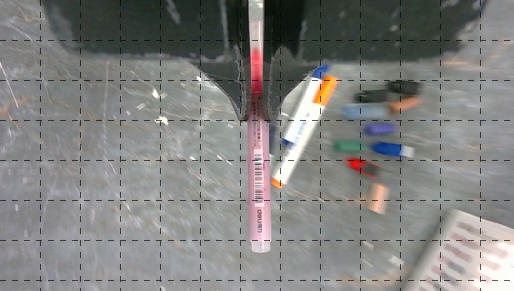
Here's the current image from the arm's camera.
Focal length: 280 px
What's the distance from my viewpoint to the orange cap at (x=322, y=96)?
28 centimetres
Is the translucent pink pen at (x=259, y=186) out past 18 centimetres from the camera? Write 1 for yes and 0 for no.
0
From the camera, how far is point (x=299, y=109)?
28 centimetres
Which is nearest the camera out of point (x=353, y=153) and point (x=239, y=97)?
point (x=239, y=97)
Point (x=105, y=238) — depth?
28 centimetres
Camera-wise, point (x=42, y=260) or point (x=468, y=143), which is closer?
point (x=42, y=260)
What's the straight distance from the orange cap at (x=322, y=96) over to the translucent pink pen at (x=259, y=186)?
17 centimetres
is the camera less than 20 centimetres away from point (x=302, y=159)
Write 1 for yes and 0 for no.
0
